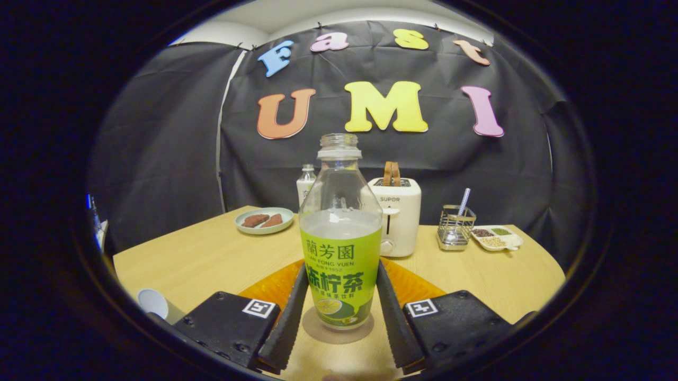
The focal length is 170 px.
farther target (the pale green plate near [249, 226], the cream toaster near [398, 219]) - the pale green plate
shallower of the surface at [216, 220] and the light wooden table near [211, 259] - the light wooden table near [211, 259]
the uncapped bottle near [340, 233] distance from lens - 4.3 in
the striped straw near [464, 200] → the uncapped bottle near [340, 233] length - 17.1 in
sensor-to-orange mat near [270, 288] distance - 3.7 in
